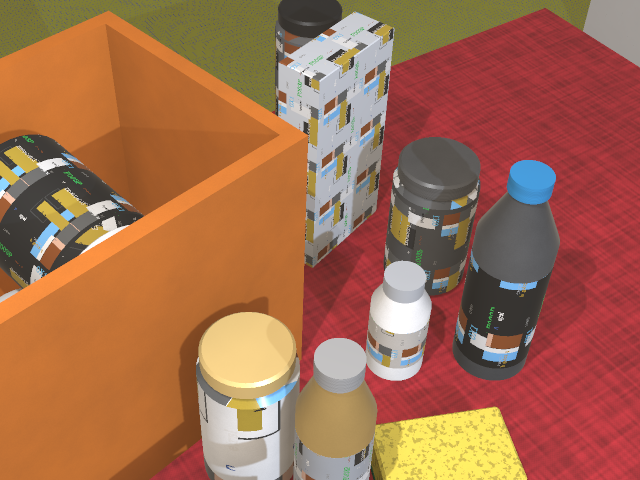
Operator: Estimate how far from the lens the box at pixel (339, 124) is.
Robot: 729mm
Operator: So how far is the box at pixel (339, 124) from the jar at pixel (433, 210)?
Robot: 98mm
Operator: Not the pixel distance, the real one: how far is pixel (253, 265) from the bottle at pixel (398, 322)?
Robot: 127mm
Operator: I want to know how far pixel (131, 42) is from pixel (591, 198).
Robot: 458mm
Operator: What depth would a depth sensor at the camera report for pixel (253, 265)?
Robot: 615mm
